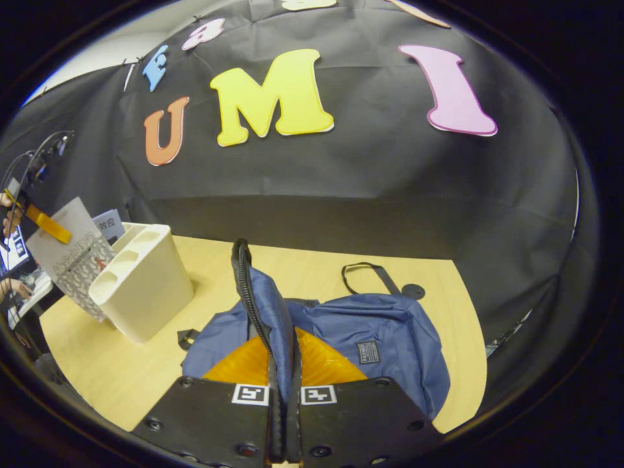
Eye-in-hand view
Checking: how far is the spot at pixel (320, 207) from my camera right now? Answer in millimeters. 554 millimeters
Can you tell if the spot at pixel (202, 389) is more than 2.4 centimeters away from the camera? Yep
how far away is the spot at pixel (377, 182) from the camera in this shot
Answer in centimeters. 48.4 centimeters
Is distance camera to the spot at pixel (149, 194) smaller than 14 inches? Nope
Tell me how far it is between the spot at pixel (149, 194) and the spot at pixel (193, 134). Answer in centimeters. 38.9 centimeters
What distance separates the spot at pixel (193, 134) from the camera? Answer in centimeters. 56.2 centimeters
